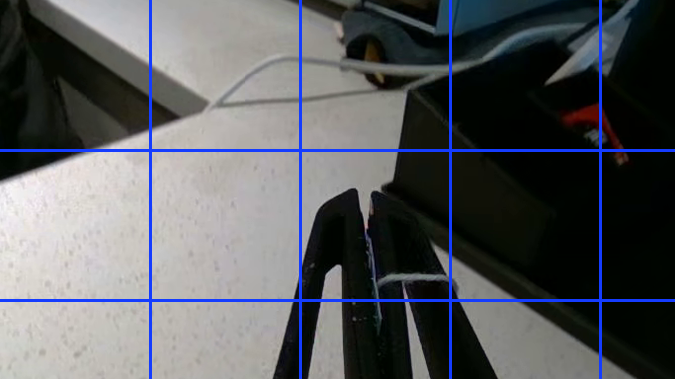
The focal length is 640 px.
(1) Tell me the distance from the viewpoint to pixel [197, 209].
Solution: 44.7 cm.
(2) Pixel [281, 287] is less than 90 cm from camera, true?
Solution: Yes.
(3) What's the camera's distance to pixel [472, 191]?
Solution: 39.8 cm.
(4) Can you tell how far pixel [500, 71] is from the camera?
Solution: 45.5 cm.
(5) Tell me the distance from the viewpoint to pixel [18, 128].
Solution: 78.6 cm.
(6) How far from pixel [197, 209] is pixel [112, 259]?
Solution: 7.2 cm.
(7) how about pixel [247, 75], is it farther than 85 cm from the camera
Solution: No.
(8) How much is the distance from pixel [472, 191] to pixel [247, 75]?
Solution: 25.6 cm.
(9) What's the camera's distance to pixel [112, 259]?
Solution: 39.9 cm.
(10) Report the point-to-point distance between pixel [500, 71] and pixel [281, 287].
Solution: 21.3 cm.
